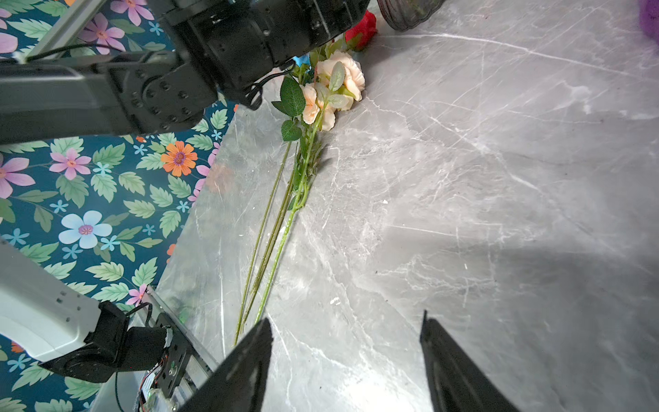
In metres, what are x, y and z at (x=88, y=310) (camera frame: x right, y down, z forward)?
(-0.370, 0.151, 0.333)

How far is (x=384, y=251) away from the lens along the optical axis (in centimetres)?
23.2

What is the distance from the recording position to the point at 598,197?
0.150 meters

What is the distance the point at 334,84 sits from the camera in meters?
0.328

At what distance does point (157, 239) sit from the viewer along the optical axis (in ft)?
2.254

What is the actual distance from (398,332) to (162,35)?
0.974m

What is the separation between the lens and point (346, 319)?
230 millimetres

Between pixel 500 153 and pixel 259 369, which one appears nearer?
pixel 259 369

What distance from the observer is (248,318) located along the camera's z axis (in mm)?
326

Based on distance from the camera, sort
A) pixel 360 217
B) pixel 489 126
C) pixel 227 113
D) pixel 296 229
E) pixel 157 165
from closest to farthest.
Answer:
pixel 489 126 < pixel 360 217 < pixel 296 229 < pixel 157 165 < pixel 227 113

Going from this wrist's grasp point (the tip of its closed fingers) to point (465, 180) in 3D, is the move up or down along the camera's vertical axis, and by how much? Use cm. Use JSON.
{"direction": "up", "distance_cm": 6.6}

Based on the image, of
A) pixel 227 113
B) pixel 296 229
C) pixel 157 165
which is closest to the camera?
pixel 296 229

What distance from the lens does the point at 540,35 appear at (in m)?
0.217

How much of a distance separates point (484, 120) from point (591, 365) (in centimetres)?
18.1

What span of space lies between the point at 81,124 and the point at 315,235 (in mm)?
240

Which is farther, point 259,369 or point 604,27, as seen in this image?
point 604,27

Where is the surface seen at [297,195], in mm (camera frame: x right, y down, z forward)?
(-69, -5, 346)

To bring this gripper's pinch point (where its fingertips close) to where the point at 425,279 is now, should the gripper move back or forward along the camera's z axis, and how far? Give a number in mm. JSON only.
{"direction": "forward", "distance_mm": 103}

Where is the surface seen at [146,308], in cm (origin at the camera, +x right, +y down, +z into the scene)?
(-50.7, 26.3, 58.9)

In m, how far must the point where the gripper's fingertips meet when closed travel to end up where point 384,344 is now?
0.129

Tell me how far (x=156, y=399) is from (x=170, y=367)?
0.168 feet

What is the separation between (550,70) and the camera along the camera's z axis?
199 millimetres

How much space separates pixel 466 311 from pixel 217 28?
12.11 inches

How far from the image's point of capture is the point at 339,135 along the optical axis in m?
0.354

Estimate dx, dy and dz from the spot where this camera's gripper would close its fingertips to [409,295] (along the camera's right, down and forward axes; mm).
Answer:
(58, 28, 106)

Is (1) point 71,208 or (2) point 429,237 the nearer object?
(2) point 429,237

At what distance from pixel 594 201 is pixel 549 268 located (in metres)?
0.051
